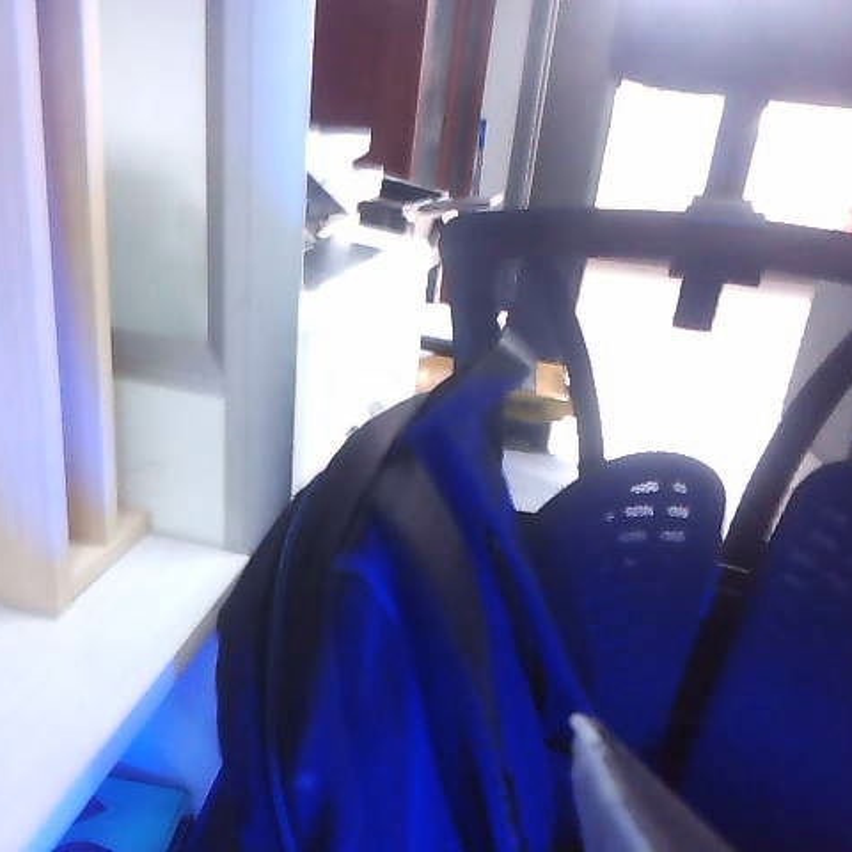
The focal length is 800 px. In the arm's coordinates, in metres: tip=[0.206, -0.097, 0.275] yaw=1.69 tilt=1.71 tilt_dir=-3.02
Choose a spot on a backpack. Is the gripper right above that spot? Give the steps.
Backpack: pixel (384, 675)
Spot straight below the gripper: below the image
Gap right in the image ≈ 0.035 m
Gap up in the image ≈ 0.233 m
Image right, in the arm's axes = (cos(yaw), sin(yaw)) = (cos(1.69), sin(1.69)) = (-0.119, 0.993)
Image up, in the arm's axes = (-sin(yaw), cos(yaw)) = (-0.993, -0.119)
Move = gap right × image right + gap up × image up = 0.035 × (-0.119, 0.993) + 0.233 × (-0.993, -0.119) = (-0.236, 0.007) m
Target = tip + move = (0.206, -0.097) + (-0.236, 0.007) = (-0.030, -0.090) m
Distance to move = √((-0.236)² + 0.007²) = 0.236 m
Lined up (within 0.02 m)? 0.236 ≥ 0.02, so no
